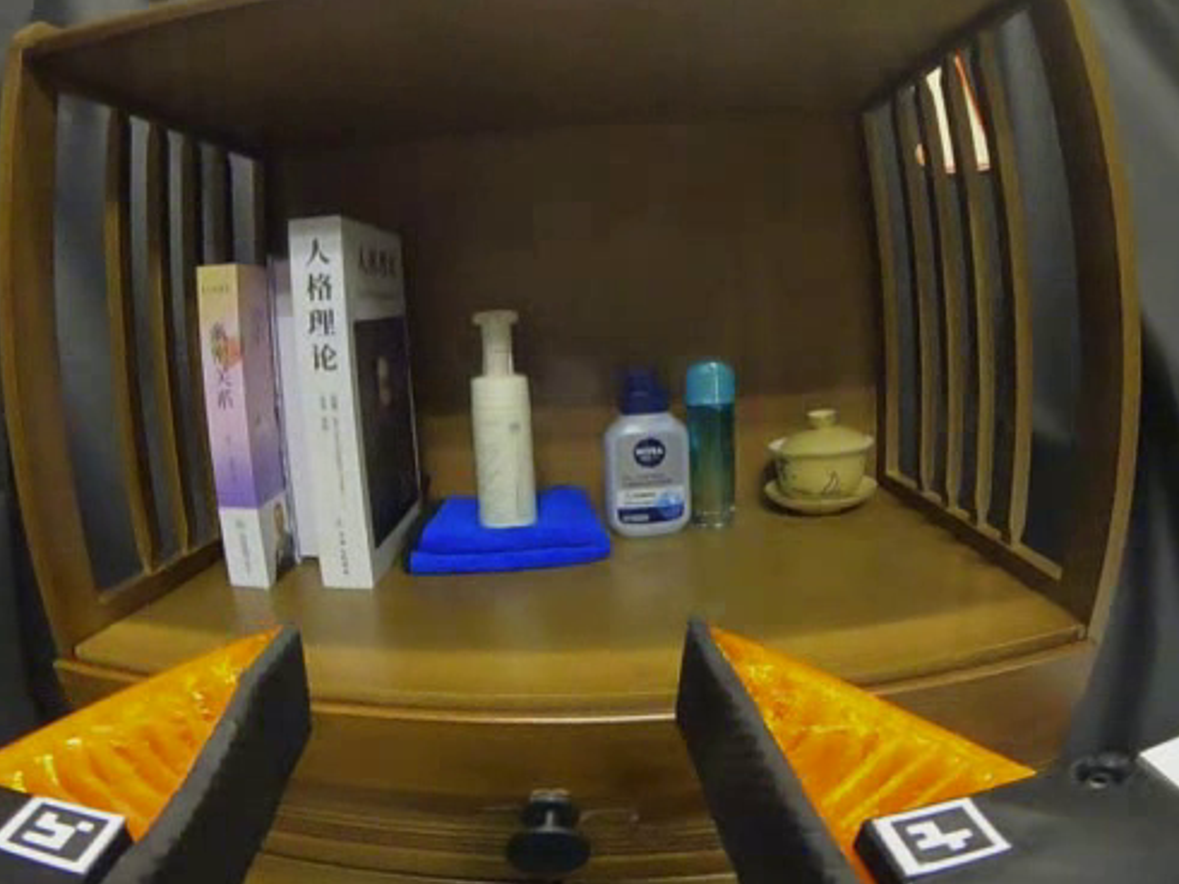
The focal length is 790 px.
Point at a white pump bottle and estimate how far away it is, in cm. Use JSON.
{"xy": [500, 390], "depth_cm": 57.1}
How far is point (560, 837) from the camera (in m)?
0.29
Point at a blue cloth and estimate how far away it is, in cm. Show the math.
Pixel: (467, 546)
Edge pixels: (418, 542), (602, 521)
Span in pixels = sqrt((602 - 418)^2 + (542 - 521)^2) = 185 px
Real span ≈ 12.7 cm
Depth = focal length * real span / span in pixels = 790 * 12.7 / 185 = 54.2 cm
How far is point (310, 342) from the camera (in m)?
0.49
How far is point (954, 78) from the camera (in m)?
0.44
